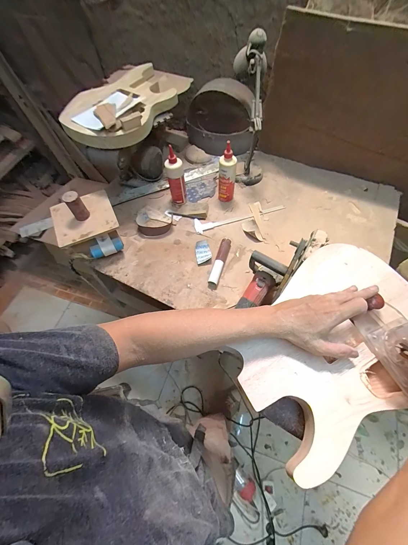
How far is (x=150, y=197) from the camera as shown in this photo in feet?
3.316

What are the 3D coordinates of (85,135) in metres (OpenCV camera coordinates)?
(-0.357, -0.411, 0.699)

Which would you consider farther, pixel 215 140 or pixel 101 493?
pixel 215 140

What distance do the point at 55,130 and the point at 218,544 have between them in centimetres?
225.2

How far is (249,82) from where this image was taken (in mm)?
846

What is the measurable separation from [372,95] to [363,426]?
4.624 feet

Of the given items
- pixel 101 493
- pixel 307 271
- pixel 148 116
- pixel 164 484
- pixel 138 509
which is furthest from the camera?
pixel 148 116

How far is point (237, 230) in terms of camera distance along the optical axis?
0.912 meters

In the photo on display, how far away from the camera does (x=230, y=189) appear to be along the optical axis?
956mm

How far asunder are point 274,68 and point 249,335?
974 millimetres

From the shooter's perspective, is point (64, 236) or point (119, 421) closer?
point (119, 421)

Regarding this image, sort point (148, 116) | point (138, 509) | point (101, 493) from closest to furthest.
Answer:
point (101, 493) < point (138, 509) < point (148, 116)

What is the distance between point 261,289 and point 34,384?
0.581 m

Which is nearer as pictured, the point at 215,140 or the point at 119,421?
the point at 119,421

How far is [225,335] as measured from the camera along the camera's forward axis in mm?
356

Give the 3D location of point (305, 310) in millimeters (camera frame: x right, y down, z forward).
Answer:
(163, 62, 373)

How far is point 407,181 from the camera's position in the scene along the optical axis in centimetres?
96.0

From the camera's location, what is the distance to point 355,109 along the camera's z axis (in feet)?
2.730

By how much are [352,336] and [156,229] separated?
2.370ft

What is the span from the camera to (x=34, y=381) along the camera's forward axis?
0.762 ft

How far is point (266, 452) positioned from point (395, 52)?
1602 millimetres

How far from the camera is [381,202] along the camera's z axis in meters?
0.953

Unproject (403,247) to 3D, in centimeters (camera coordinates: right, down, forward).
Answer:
(90.9, -11.2, 105.9)
